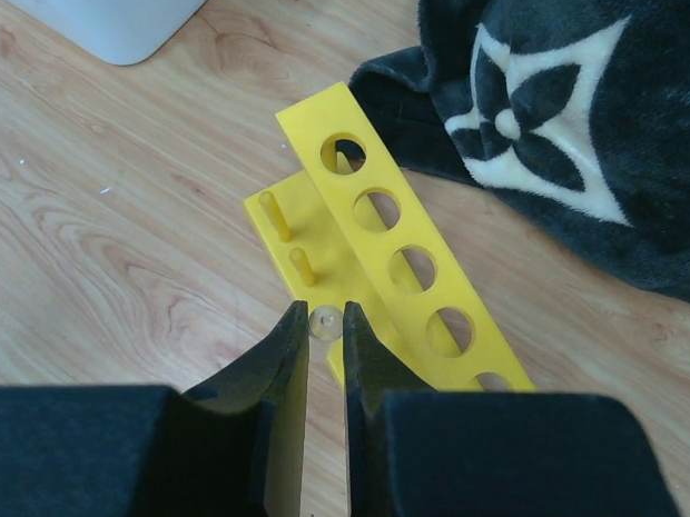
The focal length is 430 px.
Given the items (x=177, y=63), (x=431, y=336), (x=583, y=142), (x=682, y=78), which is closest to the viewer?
(x=682, y=78)

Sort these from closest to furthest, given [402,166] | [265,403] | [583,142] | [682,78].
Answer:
[265,403], [682,78], [583,142], [402,166]

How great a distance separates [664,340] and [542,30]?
8.42 inches

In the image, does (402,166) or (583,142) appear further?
(402,166)

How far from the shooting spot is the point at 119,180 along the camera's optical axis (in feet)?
0.976

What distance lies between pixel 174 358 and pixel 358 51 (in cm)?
25.2

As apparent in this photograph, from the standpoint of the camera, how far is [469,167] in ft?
0.891

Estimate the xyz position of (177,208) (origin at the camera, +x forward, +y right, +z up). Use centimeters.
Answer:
(29.4, -11.4, 3.4)

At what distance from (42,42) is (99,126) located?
3.32 inches

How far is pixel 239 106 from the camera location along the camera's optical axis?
31.0cm

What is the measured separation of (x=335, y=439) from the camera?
264mm

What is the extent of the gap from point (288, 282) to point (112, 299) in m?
0.117

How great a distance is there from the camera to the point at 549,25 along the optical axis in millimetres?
189

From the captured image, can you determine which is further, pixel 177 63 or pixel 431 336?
pixel 177 63

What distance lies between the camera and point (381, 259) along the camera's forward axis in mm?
194

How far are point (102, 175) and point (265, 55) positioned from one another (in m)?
0.145

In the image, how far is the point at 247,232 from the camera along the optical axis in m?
0.291

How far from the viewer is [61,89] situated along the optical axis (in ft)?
1.023

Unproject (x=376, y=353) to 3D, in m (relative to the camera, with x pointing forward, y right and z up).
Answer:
(0.099, 0.007, -0.022)

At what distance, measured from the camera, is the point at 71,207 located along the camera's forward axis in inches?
11.54

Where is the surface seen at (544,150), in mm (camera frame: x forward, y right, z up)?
(229, 107, 58)

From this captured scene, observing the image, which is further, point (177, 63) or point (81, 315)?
point (177, 63)

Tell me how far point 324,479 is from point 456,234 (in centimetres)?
17.6
